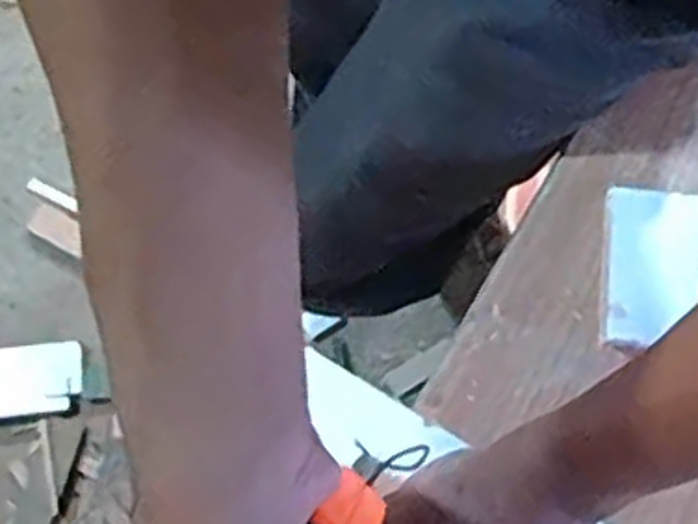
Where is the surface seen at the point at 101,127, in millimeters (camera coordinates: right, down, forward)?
(-59, -32, 242)

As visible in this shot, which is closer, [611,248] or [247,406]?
[247,406]

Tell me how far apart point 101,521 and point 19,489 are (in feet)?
0.342

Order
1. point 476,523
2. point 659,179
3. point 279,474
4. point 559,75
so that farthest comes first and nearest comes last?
point 659,179, point 559,75, point 476,523, point 279,474

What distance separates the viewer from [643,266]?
52.4 centimetres

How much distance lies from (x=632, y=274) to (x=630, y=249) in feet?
0.041

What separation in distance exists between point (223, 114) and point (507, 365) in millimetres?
313

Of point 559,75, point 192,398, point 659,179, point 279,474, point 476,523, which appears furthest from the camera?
point 659,179

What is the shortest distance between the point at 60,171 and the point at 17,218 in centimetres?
7.8

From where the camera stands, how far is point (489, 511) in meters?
0.457

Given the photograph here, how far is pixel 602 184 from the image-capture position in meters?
0.551

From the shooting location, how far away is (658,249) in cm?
52.7

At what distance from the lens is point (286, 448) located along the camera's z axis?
0.930 feet

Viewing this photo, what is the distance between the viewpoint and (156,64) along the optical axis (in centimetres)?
24.4

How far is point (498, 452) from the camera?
1.539ft

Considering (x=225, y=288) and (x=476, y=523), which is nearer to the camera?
(x=225, y=288)

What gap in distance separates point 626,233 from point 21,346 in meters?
0.871

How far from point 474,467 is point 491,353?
80 millimetres

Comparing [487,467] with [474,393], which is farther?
[474,393]

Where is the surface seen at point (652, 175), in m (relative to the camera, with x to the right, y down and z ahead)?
(0.163, -0.047, 0.560)

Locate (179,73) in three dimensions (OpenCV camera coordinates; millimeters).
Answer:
(-41, -46, 247)

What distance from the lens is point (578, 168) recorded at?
1.814 ft

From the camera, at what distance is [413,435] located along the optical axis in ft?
1.667
